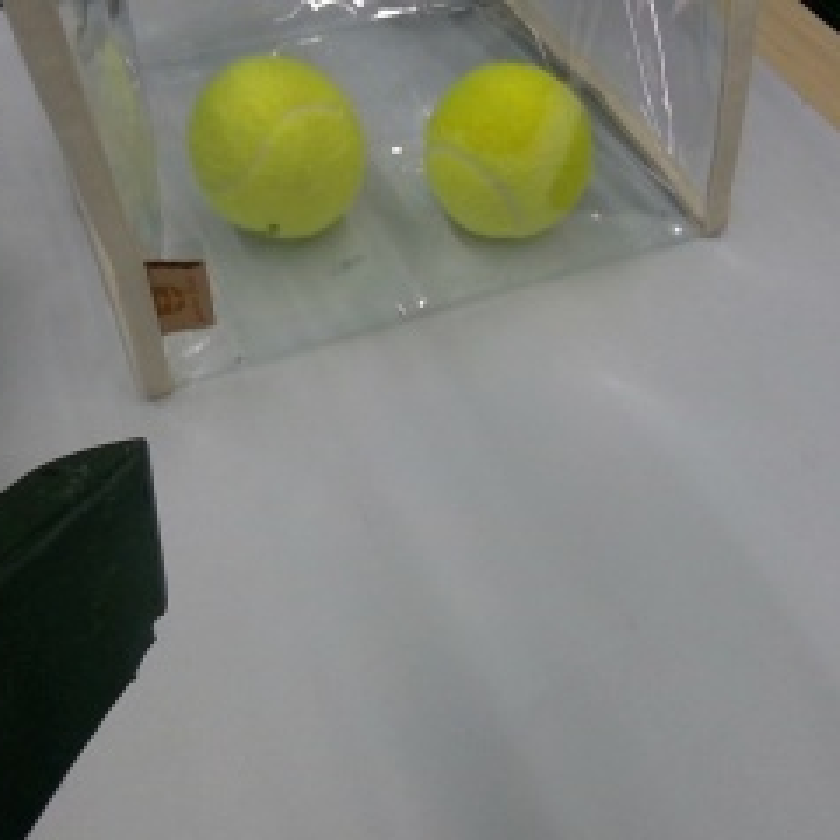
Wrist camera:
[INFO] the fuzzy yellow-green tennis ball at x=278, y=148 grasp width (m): 0.06
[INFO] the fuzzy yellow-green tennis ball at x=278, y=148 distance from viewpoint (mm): 273
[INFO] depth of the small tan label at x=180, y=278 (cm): 23
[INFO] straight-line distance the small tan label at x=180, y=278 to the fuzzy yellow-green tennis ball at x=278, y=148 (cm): 7
